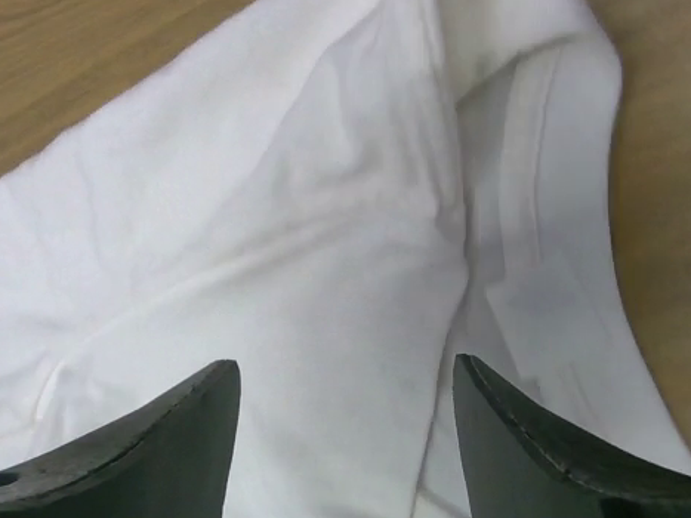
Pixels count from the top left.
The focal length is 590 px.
Am I right that pixel [523, 30] is closer to the camera than the shirt at [261, 264], or not?
=> yes
When you look at this picture and think about how far things are from the camera, which would you say is nearer, pixel [484, 480] or pixel [423, 326]?
=> That's pixel [484, 480].
Which of pixel [167, 313] and pixel [397, 122] is at the greater distance from the camera?
=> I think pixel [167, 313].
Compare the depth of pixel [619, 397] and pixel [293, 452]; which is closer to the camera?
=> Pixel [619, 397] is closer to the camera.
